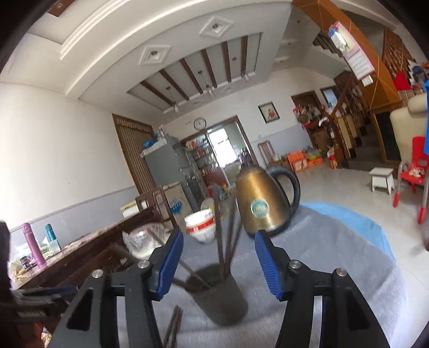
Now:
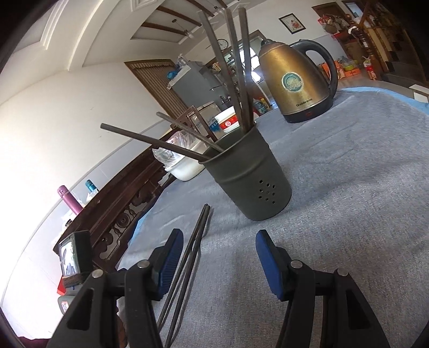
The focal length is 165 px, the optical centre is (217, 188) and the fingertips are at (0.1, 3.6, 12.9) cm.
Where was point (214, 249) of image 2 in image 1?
[189, 343]
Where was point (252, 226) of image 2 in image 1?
[219, 330]
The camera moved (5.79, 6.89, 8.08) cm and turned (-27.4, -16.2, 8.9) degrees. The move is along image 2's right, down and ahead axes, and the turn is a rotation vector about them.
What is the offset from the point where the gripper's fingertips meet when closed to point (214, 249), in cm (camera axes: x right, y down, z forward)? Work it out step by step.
In image 1: (189, 343)
Lens distortion: too large to triangulate
Depth ≈ 20.8 cm
Right of the camera ≈ -0.4 cm
Down from the camera ≈ 8.0 cm
From the fingertips = (right, down, depth) − fingertips = (-0.4, 8.0, 20.8) − (0.1, 3.6, 12.9) = (-0.5, 4.4, 7.9) cm
Would closing now pinch that exact spot? no
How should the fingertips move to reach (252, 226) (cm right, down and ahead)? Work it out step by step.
In image 1: (219, 330)
Lens distortion: too large to triangulate
Depth ≈ 19.7 cm
Right of the camera ≈ 4.3 cm
Down from the camera ≈ 4.7 cm
From the fingertips = (right, down, depth) − fingertips = (4.3, 4.7, 19.7) − (0.1, 3.6, 12.9) = (4.2, 1.1, 6.8) cm
Would closing now pinch that exact spot? no
